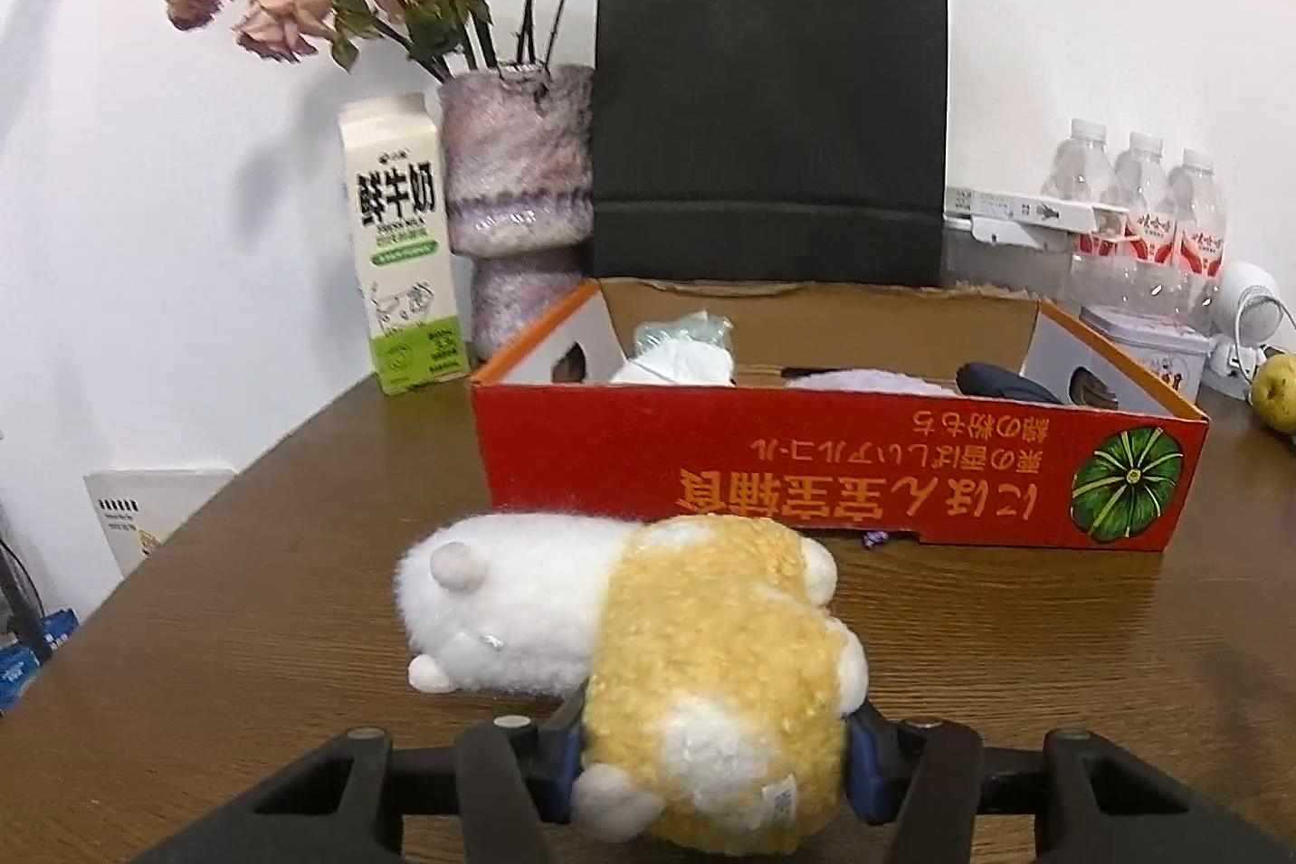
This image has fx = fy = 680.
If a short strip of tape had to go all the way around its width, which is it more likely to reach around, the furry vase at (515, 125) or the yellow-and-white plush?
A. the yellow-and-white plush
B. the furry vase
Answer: A
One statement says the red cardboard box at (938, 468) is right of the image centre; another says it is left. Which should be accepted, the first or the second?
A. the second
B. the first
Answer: B
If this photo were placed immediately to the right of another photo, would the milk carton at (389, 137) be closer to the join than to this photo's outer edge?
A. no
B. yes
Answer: B
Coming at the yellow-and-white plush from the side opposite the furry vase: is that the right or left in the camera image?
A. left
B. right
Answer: B
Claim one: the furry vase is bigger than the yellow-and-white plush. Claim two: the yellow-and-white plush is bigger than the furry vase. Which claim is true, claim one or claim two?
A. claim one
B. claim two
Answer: A
